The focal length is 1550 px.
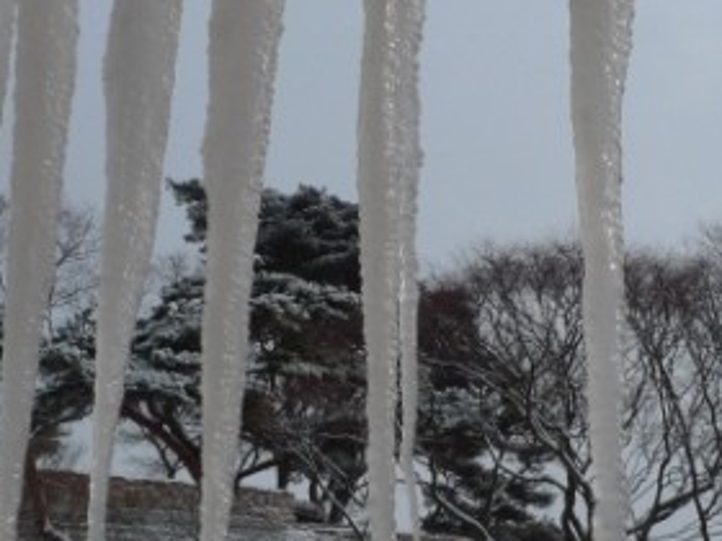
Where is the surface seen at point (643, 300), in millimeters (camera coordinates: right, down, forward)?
(2495, 262, 13613)

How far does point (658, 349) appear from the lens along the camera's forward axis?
509 inches

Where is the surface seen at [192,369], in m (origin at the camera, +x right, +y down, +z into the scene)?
(-1.89, 1.12, 17.62)

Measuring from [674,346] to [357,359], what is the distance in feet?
19.4

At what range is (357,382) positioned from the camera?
17942 millimetres

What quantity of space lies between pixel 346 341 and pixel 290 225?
3680 mm

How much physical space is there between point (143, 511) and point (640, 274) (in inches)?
401

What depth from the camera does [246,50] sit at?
1149 millimetres

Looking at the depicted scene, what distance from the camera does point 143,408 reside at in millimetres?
17661

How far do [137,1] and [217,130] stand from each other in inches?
10.1

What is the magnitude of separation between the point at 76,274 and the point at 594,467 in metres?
18.1

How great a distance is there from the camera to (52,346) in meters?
18.1

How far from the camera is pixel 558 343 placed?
13.9 metres

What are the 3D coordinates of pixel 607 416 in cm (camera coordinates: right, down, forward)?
(15, 9, 94)

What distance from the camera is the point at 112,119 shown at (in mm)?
1355

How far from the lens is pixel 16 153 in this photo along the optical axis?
155 centimetres

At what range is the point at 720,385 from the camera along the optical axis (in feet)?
41.4

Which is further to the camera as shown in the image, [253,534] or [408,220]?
[253,534]

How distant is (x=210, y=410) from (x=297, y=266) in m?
20.7
